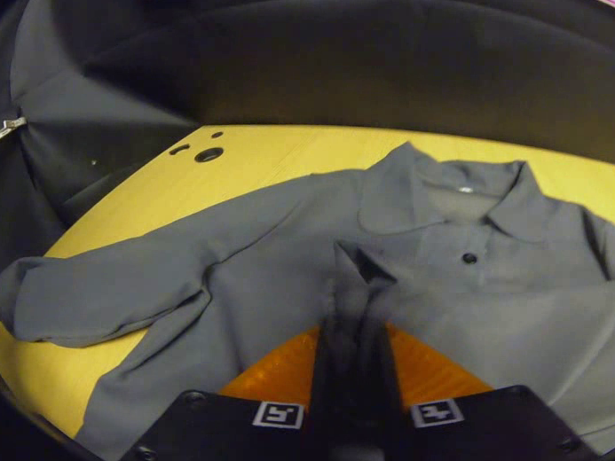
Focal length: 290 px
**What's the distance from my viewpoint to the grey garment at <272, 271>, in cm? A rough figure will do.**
25 centimeters

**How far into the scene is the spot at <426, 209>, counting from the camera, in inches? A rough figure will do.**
11 inches

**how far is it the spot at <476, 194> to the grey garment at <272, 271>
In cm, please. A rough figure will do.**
24 centimeters

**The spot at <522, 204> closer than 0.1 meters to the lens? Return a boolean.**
False

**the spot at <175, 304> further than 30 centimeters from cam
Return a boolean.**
False

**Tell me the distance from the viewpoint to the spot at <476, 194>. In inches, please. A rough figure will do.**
11 inches

